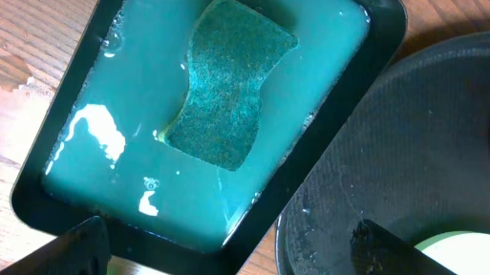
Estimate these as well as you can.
Is the dark teal rectangular tray at 49,215 right of the gripper or left of it? Answer: left
gap between jaw tips and the sponge at 240,44? [inches] Round it. Answer: 6
How far in front of the end effector tip, along its axis, is the dark teal rectangular tray at 49,215? [inches] Round it. Answer: 4
